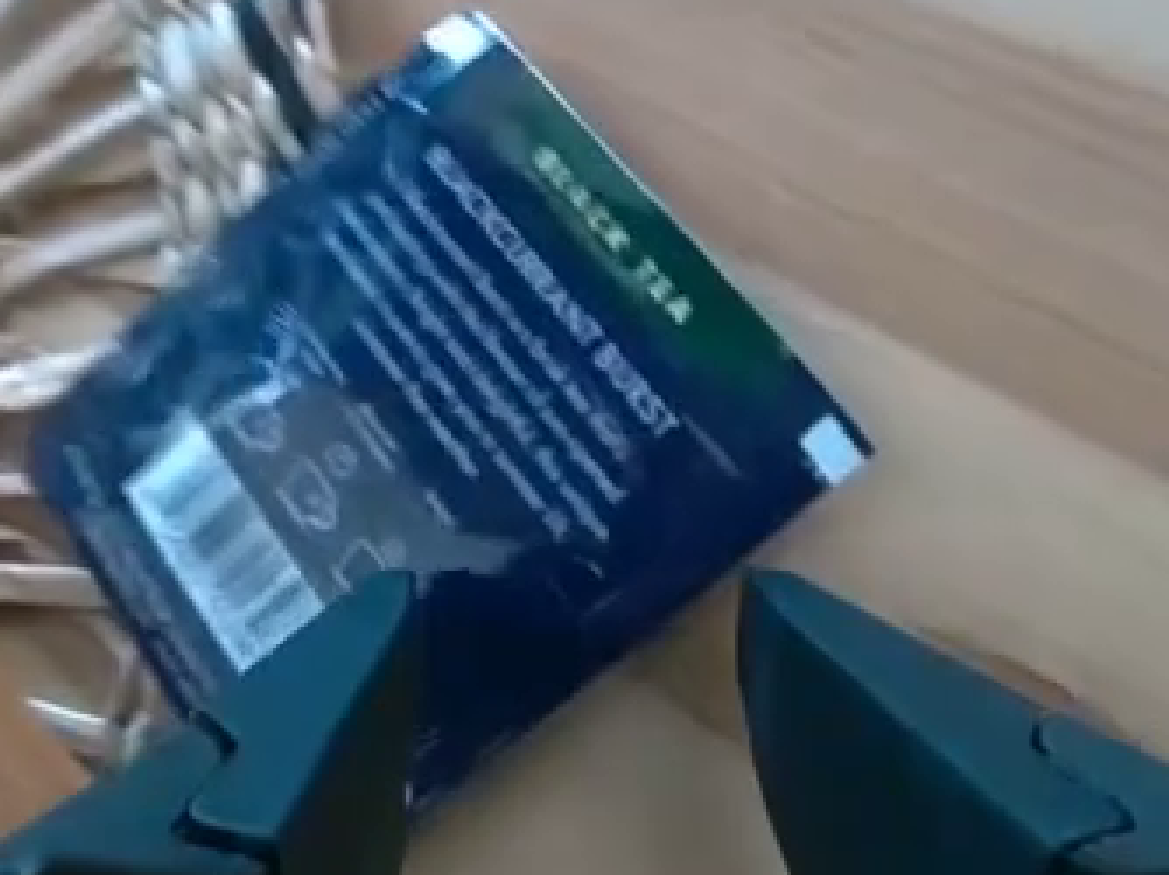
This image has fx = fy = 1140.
Q: What's the actual width across the dark blue tea sachet at (439,386), in mm? Tell me briefly.
A: I'd put it at 76 mm.
